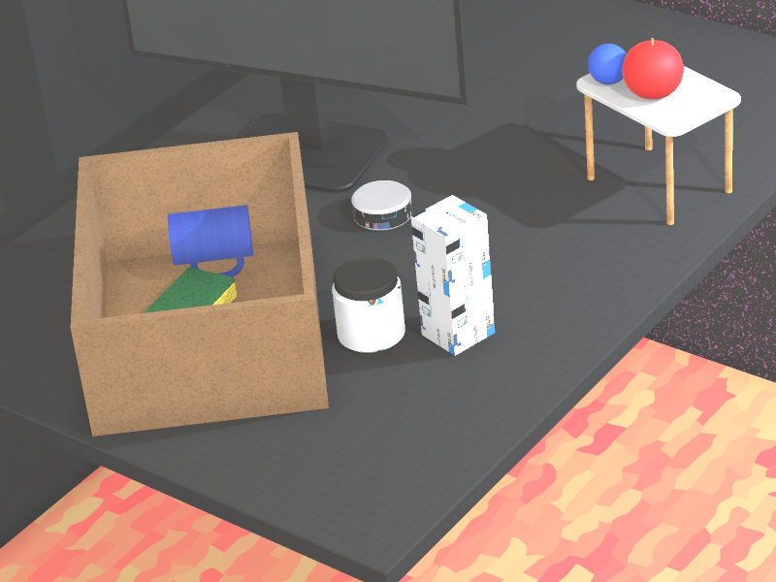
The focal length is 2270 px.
| the can at pixel <382, 205> distance from viewpoint | 3.18 metres |
| the mug at pixel <210, 237> depth estimate | 3.05 metres |
| the ball at pixel <606, 63> depth value | 3.12 metres |
